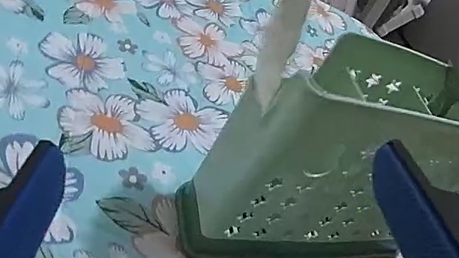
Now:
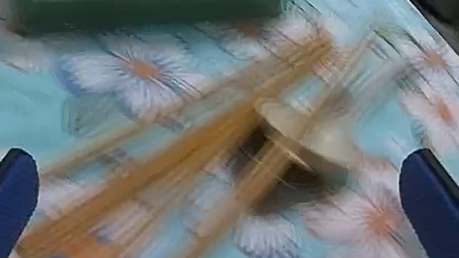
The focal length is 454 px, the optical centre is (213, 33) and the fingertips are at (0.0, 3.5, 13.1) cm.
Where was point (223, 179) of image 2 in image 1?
out of view
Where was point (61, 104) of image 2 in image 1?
out of view
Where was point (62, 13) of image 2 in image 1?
[230, 248]
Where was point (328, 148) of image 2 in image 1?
out of view
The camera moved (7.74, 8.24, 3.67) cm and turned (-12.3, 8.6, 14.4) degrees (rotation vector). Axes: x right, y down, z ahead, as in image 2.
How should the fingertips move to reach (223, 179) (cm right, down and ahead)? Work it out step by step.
In image 1: out of view, so can't triangulate
Depth by eye ≈ 19.2 cm
Right of the camera ≈ 0.4 cm
Down from the camera ≈ 6.4 cm
Offset = (right, down, depth) - fingertips = (0.4, 6.4, 19.2) - (0.0, 3.5, 13.1) = (0.4, 2.9, 6.1) cm
Between the fingers? no
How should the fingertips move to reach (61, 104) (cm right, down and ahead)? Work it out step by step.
In image 1: out of view, so can't triangulate
Depth by eye ≈ 19.9 cm
Right of the camera ≈ -7.0 cm
Down from the camera ≈ 3.3 cm
Offset = (right, down, depth) - fingertips = (-7.0, 3.3, 19.9) - (0.0, 3.5, 13.1) = (-7.0, -0.2, 6.8) cm
Between the fingers? no
